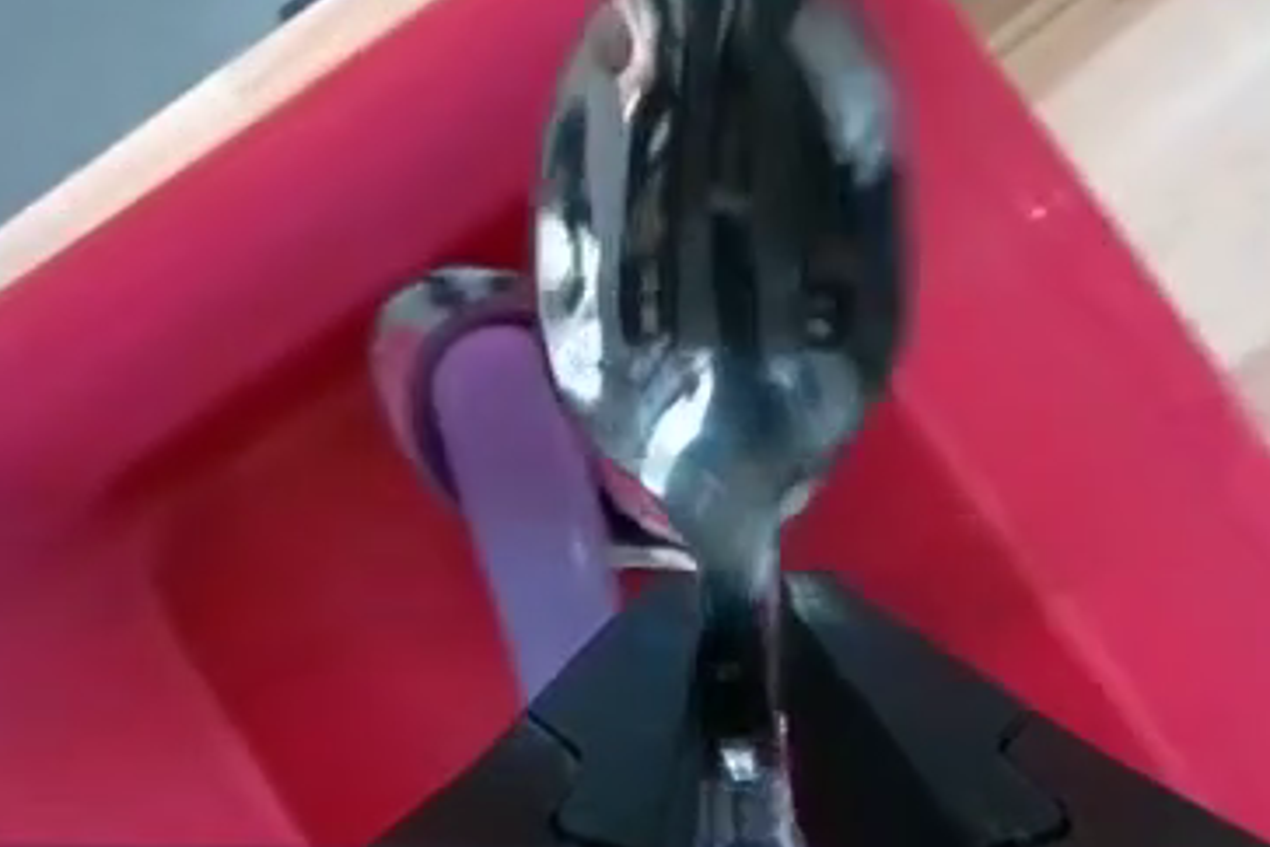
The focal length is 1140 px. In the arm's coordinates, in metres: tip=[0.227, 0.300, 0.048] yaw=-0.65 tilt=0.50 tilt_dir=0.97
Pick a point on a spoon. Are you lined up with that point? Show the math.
Spoon: at (715, 211)
Spot straight below the gripper: (729, 616)
Gap right in the image ~ -0.004 m
Gap up in the image ~ 0.031 m
Image right, in the arm's axes = (cos(yaw), sin(yaw)) = (cos(-0.65), sin(-0.65)) = (0.796, -0.605)
Image up, in the arm's axes = (-sin(yaw), cos(yaw)) = (0.605, 0.796)
Move = gap right * image right + gap up * image up = -0.004 * (0.796, -0.605) + 0.031 * (0.605, 0.796) = (0.016, 0.027) m
New position = tip + move = (0.227, 0.300) + (0.016, 0.027) = (0.243, 0.327) m
Length of the move = sqrt(0.016**2 + 0.027**2) = 0.031 m
Lined up (within 0.02 m)? 0.031 >= 0.02, so no
